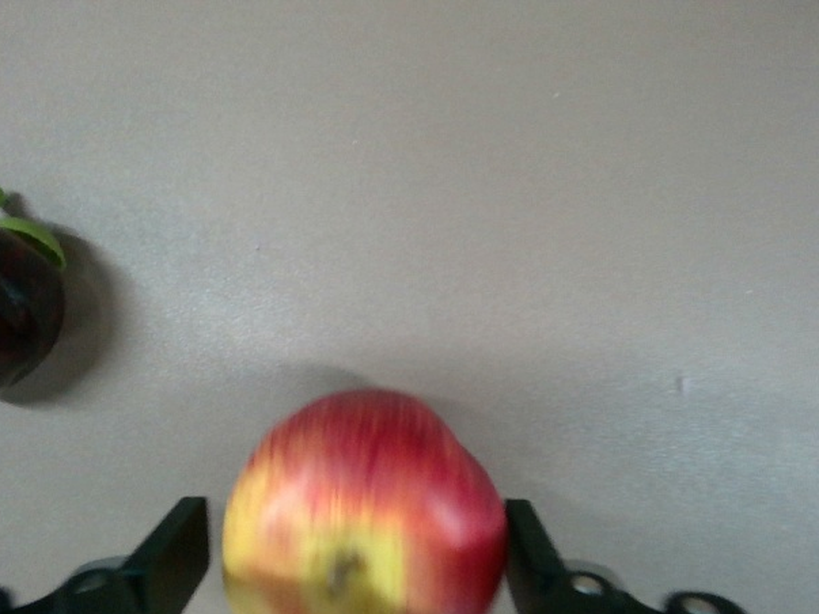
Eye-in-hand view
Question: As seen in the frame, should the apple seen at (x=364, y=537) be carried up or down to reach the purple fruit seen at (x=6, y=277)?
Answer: up

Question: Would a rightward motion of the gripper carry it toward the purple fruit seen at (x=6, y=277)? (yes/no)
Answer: No

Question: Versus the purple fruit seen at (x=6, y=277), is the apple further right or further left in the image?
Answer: right

